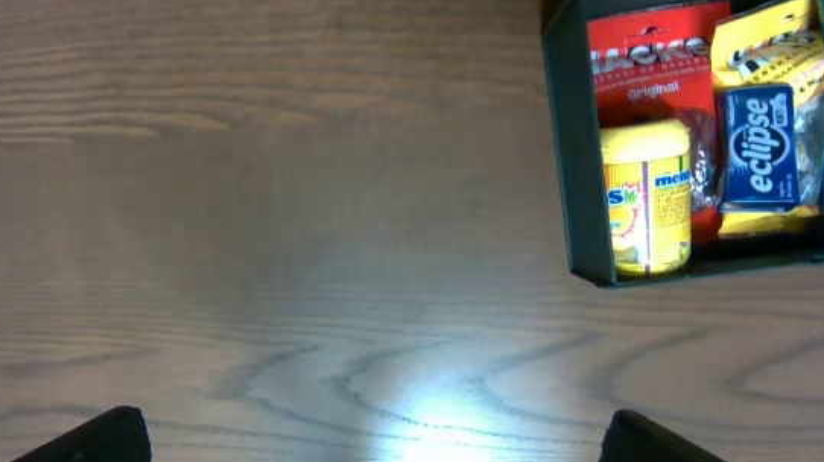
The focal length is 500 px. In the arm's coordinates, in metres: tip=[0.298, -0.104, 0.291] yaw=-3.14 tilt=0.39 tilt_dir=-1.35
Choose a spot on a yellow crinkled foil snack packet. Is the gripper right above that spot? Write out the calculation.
Yellow crinkled foil snack packet: pixel (766, 47)
Going straight down, the gripper lands at: (401, 274)
Offset right in the picture ~ 0.233 m
Offset up in the picture ~ 0.157 m
Picture right, in the arm's axes = (cos(yaw), sin(yaw)) = (cos(-3.14), sin(-3.14)) = (-1.000, -0.002)
Picture up, in the arm's axes = (-sin(yaw), cos(yaw)) = (0.002, -1.000)
Move = offset right * picture right + offset up * picture up = 0.233 * (-1.000, -0.002) + 0.157 * (0.002, -1.000) = (-0.233, -0.157) m
New position = tip + move = (0.298, -0.104) + (-0.233, -0.157) = (0.065, -0.261) m
Distance to move = sqrt((-0.233)**2 + (-0.157)**2) = 0.281 m
Lined up (within 0.02 m)? 0.281 >= 0.02, so no
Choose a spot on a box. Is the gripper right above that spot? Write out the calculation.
Box: pixel (725, 260)
Going straight down, the gripper lands at: (401, 274)
Offset right in the picture ~ 0.210 m
Offset up in the picture ~ 0.020 m
Picture right, in the arm's axes = (cos(yaw), sin(yaw)) = (cos(-3.14), sin(-3.14)) = (-1.000, -0.002)
Picture up, in the arm's axes = (-sin(yaw), cos(yaw)) = (0.002, -1.000)
Move = offset right * picture right + offset up * picture up = 0.210 * (-1.000, -0.002) + 0.020 * (0.002, -1.000) = (-0.210, -0.020) m
New position = tip + move = (0.298, -0.104) + (-0.210, -0.020) = (0.088, -0.124) m
Distance to move = sqrt((-0.210)**2 + (-0.020)**2) = 0.211 m
Lined up (within 0.02 m)? 0.211 >= 0.02, so no
